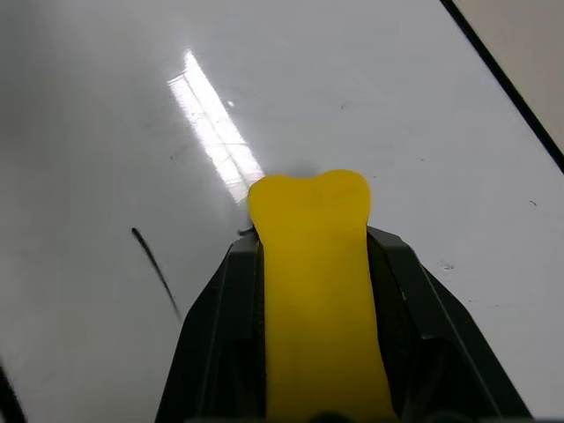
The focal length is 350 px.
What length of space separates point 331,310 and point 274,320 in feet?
0.042

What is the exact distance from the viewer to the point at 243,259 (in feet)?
0.256

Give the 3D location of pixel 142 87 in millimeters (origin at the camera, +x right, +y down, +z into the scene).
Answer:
(-43, -39, 109)

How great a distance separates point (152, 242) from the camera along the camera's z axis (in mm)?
99

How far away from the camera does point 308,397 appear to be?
7.0 cm

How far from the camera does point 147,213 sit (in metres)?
0.101

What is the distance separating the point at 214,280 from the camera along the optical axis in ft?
0.251

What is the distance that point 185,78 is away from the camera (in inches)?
4.41

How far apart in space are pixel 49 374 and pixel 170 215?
0.050 meters

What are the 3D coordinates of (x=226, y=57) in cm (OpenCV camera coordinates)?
(-1.7, -5.1, 11.5)

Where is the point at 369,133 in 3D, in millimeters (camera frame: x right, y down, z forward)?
(31, -26, 118)

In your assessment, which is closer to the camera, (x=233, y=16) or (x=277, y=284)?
(x=277, y=284)

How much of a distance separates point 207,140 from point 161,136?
1.4 cm

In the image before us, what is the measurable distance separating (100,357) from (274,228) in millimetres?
55

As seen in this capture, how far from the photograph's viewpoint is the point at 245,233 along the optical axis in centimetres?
10.4

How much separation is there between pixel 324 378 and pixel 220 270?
0.032m

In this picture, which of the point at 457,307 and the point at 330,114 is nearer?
the point at 457,307

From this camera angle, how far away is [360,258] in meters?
0.083

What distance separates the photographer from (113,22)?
0.365 feet
